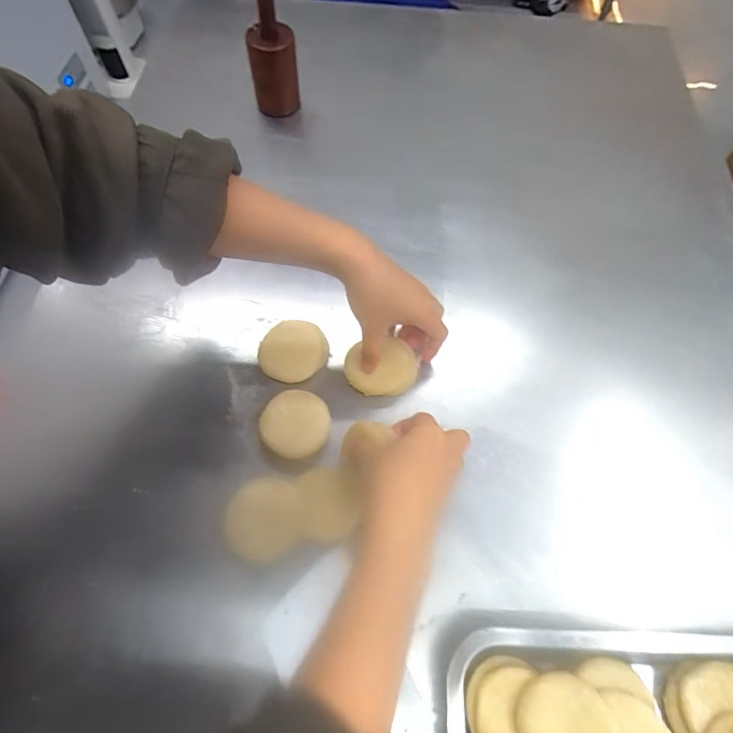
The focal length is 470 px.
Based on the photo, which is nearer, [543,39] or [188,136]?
[188,136]

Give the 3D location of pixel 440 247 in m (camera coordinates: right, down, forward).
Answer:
(0.086, -0.138, 0.542)

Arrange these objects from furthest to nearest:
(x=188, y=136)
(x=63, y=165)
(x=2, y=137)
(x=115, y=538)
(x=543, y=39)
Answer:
(x=543, y=39)
(x=115, y=538)
(x=188, y=136)
(x=63, y=165)
(x=2, y=137)

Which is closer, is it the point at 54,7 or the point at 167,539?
the point at 167,539

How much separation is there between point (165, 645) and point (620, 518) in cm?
40.5

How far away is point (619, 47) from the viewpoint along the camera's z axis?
2.526 ft

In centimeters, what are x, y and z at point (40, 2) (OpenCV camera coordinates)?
(-94.0, -105.1, 134.2)

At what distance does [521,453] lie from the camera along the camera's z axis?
438 mm

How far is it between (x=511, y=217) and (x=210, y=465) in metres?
0.423

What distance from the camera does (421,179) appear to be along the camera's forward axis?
2.045 feet

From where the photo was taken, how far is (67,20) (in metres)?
1.405

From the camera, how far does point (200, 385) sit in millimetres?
458

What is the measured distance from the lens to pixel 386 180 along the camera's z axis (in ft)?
2.063

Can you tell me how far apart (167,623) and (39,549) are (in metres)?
0.128

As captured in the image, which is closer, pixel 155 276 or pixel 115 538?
pixel 115 538

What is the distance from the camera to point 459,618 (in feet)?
1.235

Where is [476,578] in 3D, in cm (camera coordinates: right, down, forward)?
(9.2, 17.8, 39.1)

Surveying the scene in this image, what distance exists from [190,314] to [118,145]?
220 mm

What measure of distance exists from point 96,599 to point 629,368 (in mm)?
552

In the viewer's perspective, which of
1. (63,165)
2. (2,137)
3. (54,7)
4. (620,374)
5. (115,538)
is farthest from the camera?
(54,7)

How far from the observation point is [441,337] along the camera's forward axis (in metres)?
0.439

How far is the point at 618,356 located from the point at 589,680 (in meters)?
0.318

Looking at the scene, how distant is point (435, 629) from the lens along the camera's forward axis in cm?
37.1
